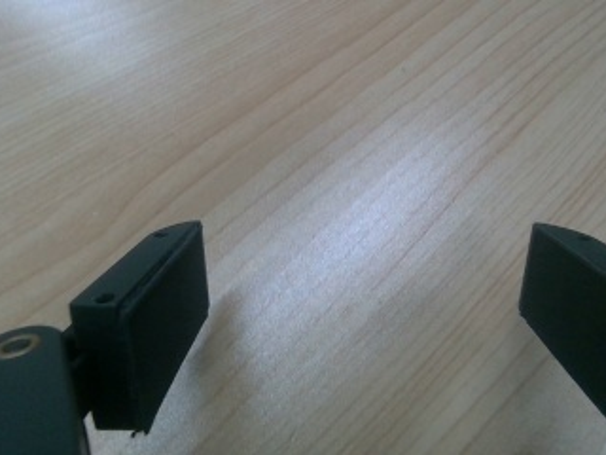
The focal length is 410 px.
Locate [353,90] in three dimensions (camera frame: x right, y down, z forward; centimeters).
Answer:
(1.9, -5.2, 15.3)

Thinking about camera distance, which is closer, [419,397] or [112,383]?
[112,383]

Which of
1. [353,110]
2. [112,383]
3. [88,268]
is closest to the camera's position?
[112,383]

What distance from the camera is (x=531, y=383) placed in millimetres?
104

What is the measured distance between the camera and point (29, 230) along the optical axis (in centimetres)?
13.0

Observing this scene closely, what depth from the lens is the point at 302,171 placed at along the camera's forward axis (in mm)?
137

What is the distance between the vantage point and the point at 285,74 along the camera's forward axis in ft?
0.52

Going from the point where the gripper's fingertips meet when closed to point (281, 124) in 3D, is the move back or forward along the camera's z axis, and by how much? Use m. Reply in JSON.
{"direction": "forward", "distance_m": 0.034}

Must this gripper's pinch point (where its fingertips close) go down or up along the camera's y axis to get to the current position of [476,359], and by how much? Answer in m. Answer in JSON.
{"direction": "down", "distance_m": 0.028}

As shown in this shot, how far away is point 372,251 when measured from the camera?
12.3 centimetres

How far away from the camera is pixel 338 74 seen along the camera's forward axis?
15.7 cm

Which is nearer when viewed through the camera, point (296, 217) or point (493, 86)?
point (296, 217)

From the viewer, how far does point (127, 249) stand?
12.6 cm

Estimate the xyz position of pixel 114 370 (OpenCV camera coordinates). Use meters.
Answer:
(-0.029, 0.022, 0.065)

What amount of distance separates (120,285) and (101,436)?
0.140 ft

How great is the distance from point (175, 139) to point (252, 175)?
1.25 inches

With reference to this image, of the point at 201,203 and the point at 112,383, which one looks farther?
the point at 201,203

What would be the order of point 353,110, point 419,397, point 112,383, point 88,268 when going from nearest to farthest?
point 112,383 → point 419,397 → point 88,268 → point 353,110

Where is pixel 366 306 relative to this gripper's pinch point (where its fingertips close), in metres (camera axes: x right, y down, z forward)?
(0.001, 0.015, 0.002)

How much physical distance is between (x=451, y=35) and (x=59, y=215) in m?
0.16

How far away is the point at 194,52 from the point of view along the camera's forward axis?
166 mm

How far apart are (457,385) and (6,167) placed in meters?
0.16

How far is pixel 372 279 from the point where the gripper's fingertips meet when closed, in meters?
0.01

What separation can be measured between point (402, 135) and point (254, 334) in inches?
3.29

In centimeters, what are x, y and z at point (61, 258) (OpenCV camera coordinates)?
(-7.1, 0.9, 12.5)

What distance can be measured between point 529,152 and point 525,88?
0.03 meters

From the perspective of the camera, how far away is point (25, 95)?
157 mm
